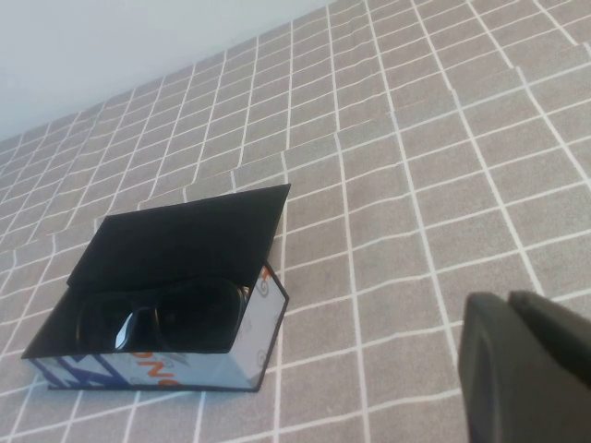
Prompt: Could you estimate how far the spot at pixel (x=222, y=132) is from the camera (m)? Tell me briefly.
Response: From where the picture was taken, the spot at pixel (x=222, y=132) is about 0.593 m away.

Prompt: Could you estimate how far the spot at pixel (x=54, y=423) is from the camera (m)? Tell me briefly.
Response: From where the picture was taken, the spot at pixel (x=54, y=423) is about 0.362 m away.

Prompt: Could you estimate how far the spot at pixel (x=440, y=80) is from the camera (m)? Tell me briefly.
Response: From where the picture was taken, the spot at pixel (x=440, y=80) is about 0.492 m away.

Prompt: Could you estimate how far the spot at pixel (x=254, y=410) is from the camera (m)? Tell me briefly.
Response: From where the picture was taken, the spot at pixel (x=254, y=410) is about 0.307 m away.

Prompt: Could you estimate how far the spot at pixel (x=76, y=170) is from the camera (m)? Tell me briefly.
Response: From where the picture was taken, the spot at pixel (x=76, y=170) is about 0.674 m away.

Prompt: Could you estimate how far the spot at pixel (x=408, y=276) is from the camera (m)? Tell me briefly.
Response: From where the picture was taken, the spot at pixel (x=408, y=276) is about 0.335 m away.

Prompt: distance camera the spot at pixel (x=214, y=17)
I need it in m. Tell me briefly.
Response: Along the camera's viewing axis, the spot at pixel (x=214, y=17) is 0.752 m out.

